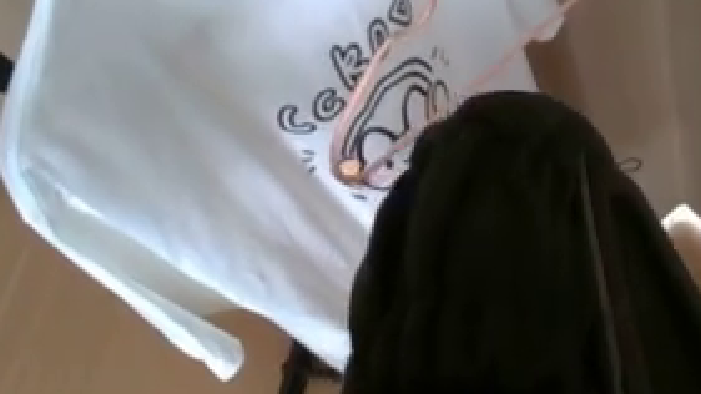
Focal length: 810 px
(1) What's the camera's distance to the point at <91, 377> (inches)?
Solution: 69.2
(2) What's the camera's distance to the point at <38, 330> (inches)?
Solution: 73.6
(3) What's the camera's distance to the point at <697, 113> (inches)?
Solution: 40.9
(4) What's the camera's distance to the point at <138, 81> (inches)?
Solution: 22.7
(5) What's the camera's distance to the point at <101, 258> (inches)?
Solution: 23.5
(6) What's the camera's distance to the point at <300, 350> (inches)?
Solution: 61.9
